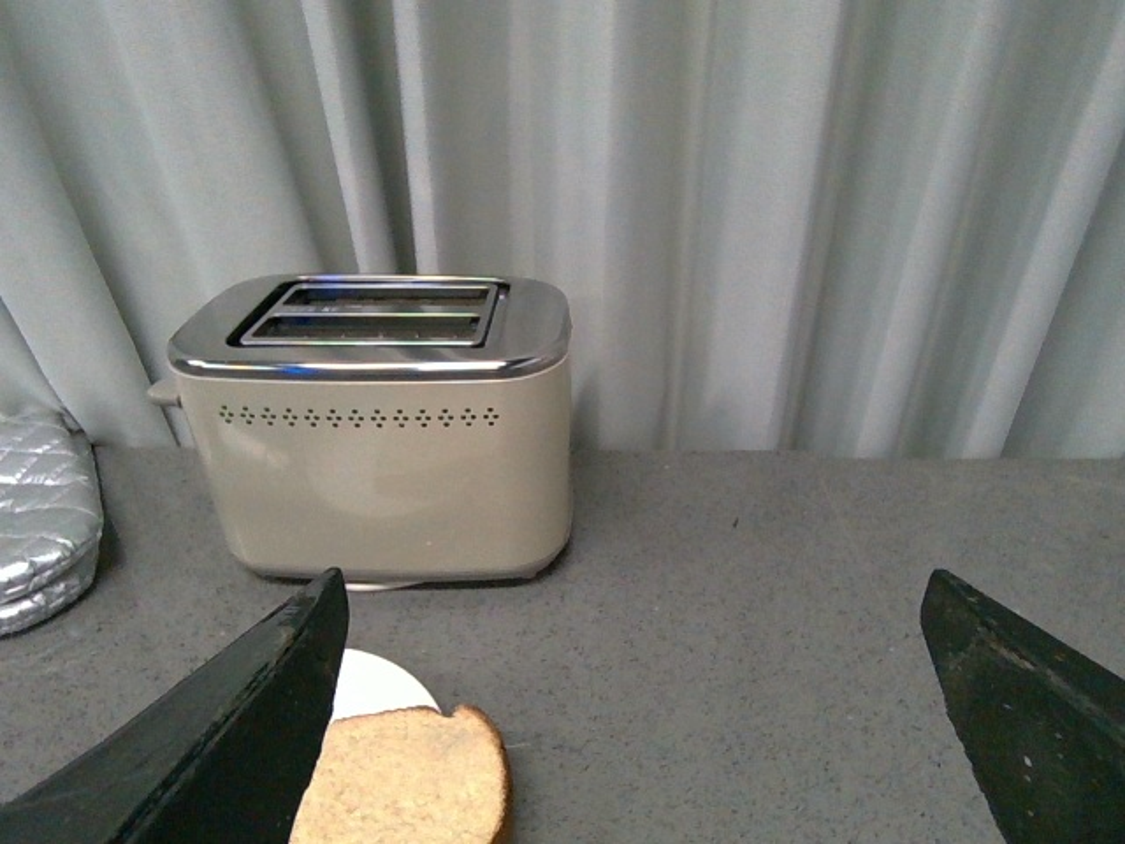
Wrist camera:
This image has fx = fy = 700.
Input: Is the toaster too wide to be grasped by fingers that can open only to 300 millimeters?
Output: no
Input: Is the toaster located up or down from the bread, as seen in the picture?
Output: up
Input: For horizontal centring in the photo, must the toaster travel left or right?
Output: right
